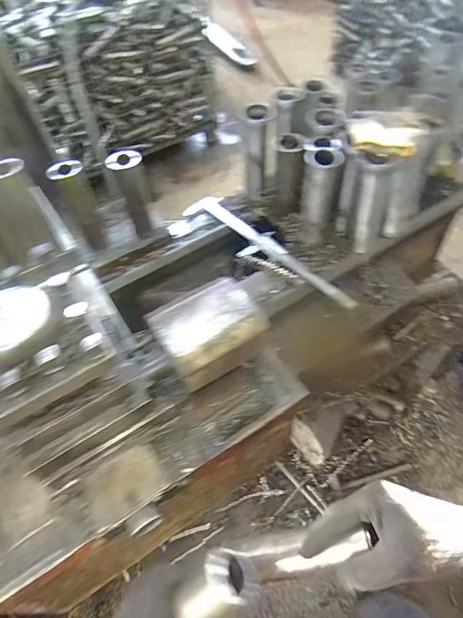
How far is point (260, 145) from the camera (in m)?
0.807
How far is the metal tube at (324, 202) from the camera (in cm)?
73.5
